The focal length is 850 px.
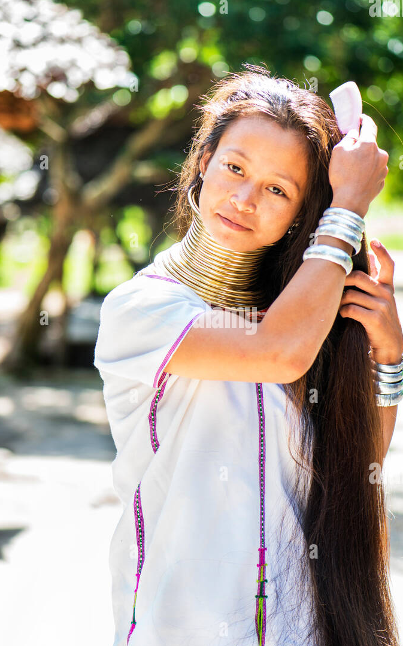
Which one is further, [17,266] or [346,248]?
[17,266]

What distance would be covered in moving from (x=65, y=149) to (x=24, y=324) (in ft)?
7.22

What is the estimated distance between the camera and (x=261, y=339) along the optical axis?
1.43m

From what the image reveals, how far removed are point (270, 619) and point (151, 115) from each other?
12500mm

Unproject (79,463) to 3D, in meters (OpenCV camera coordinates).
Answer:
(-0.98, 1.13, 6.90)

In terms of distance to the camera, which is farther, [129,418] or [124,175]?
[124,175]

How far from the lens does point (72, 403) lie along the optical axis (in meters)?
9.32

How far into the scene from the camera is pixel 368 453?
5.43 ft

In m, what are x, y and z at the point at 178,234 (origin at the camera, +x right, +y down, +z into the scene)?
(-0.05, -0.21, 2.01)

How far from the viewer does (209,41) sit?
846 cm

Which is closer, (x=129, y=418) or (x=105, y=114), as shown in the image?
(x=129, y=418)

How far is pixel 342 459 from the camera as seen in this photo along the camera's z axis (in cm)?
164

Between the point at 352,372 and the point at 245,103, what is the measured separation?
1.81ft

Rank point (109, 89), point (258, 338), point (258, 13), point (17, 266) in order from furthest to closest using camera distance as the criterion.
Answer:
1. point (17, 266)
2. point (109, 89)
3. point (258, 13)
4. point (258, 338)

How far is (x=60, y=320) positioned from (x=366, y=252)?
32.9 ft

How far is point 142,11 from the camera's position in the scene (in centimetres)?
760

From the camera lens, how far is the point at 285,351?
1.42 metres

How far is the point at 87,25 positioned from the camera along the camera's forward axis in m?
6.81

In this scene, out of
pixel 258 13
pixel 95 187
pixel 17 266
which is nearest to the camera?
pixel 258 13

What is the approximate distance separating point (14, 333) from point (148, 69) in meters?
4.07

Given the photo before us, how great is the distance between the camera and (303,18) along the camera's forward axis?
23.0 feet

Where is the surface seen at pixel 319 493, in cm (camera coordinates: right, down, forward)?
(23, 33, 162)

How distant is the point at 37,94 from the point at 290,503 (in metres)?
5.42
